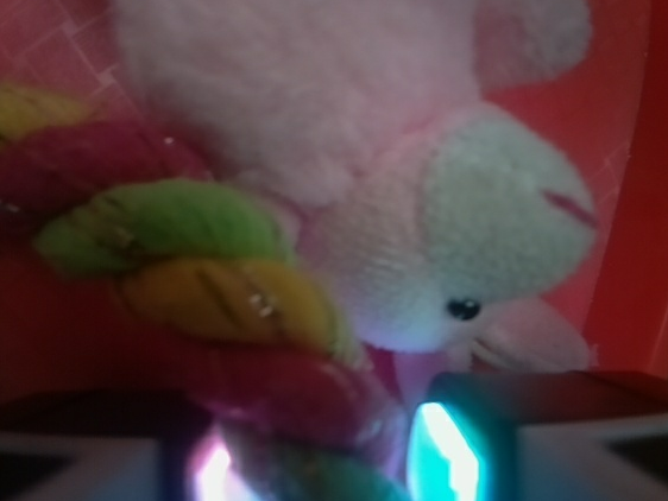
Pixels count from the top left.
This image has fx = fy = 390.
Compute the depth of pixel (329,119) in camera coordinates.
Looks like 4.0 cm.
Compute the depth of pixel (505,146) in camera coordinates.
Looks like 4.2 cm.
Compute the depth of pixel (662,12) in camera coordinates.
Looks like 8.9 cm.
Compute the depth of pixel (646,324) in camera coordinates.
Looks like 8.9 cm.
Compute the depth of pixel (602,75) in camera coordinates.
Looks like 8.8 cm.
